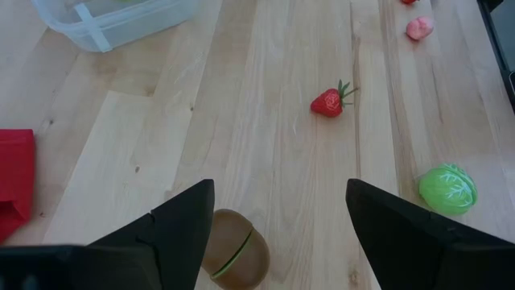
Question: Horizontally in the image, is the strawberry at [329, 102] on the left or the right of the brown toy at [234, 254]?
Answer: right

Question: Would getting the brown toy at [234, 254] to the strawberry at [329, 102] involve moving it closer to the camera or farther from the camera?
Answer: farther

Question: For moving the strawberry at [329, 102] to the brown toy at [234, 254], state the direction in the image: up or down.
Answer: down

